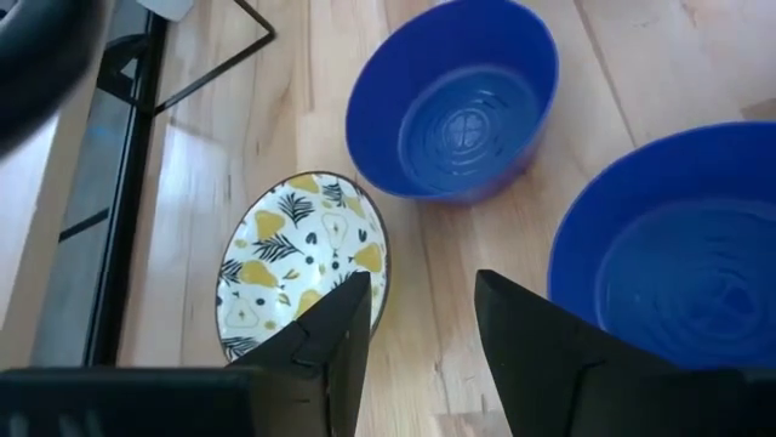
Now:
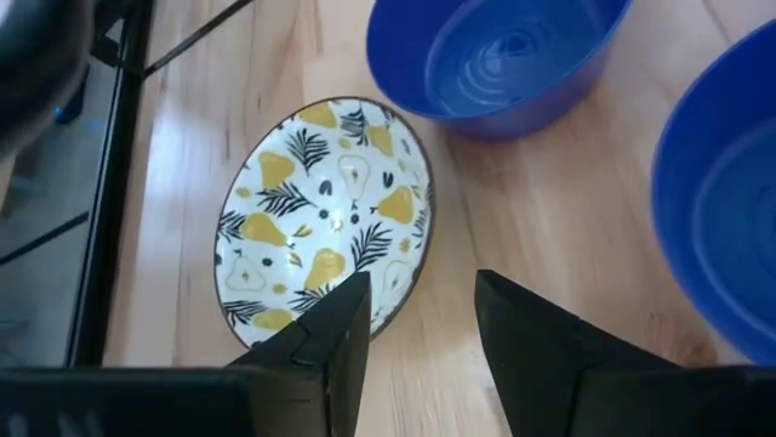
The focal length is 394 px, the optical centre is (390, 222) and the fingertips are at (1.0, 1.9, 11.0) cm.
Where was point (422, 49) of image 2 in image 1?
[394, 126]
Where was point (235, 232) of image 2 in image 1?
[234, 277]
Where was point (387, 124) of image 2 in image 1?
[358, 198]
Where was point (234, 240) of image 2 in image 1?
[233, 284]
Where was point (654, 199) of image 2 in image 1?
[551, 276]
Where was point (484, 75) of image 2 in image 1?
[447, 148]
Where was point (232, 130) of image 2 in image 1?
[233, 173]
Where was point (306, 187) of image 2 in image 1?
[294, 237]
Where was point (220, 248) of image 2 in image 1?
[220, 291]
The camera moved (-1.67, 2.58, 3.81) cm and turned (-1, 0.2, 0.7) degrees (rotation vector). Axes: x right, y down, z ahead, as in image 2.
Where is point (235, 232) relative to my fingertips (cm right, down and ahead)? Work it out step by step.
In image 1: (234, 277)
Lens distortion: small
Corrected for the turn = (234, 277) rotated by (1, -0.2, -0.7) degrees = (233, 272)
Disparity in y = 272 - 232 = 40 px
Pixels from centre = 272 - 222 = 50 px
Depth = (focal length × move down - pixels from centre × move ahead) / disparity = (394 × 2.58 - 50 × 3.81) / 40 = (1016.52 - 190.5) / 40 = 826.02 / 40 = 20.7 cm
Right of the camera = (x - centre x) × depth / focal length = (235 - 390) × 20.7 / 394 = -8.1 cm
Down from the camera = (y - centre y) × depth / focal length = (232 - 222) × 20.7 / 394 = 0.5 cm
Offset = (right, down, depth) - fingertips = (-8.1, 0.5, 20.7) - (1.0, 1.9, 11.0) = (-9.1, -1.4, 9.7) cm
Is that point where the fingertips would close? no
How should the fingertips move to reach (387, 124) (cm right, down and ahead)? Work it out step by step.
In image 1: (358, 198)
Lens distortion: small
Corrected for the turn = (358, 198) rotated by (1, -0.2, -0.7) degrees = (356, 191)
Disparity in y = 191 - 124 = 67 px
Pixels from centre = 191 - 222 = -31 px
Depth = (focal length × move down - pixels from centre × move ahead) / disparity = (394 × 2.58 - (-31) × 3.81) / 67 = (1016.52 - (-118.11)) / 67 = 1134.63 / 67 = 16.9 cm
Right of the camera = (x - centre x) × depth / focal length = (387 - 390) × 16.9 / 394 = -0.1 cm
Down from the camera = (y - centre y) × depth / focal length = (124 - 222) × 16.9 / 394 = -4.2 cm
Offset = (right, down, depth) - fingertips = (-0.1, -4.2, 16.9) - (1.0, 1.9, 11.0) = (-1.1, -6.1, 5.9) cm
Is that point where the fingertips would close? no
